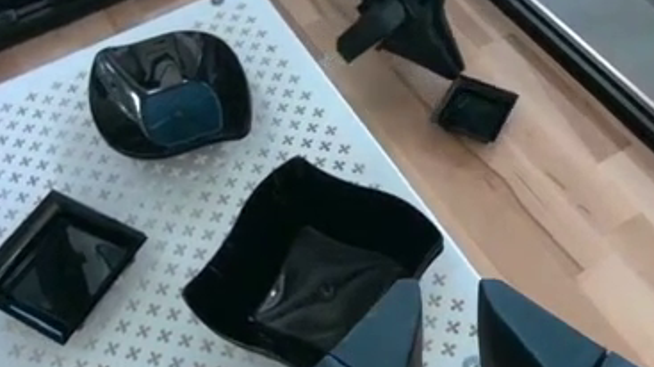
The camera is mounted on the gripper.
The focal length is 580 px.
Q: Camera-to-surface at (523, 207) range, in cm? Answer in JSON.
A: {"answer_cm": 46.8}
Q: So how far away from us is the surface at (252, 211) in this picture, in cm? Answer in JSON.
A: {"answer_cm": 28.2}
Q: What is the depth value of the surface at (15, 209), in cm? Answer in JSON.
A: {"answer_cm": 34.5}
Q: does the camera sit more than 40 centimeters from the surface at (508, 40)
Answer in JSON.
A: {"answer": true}
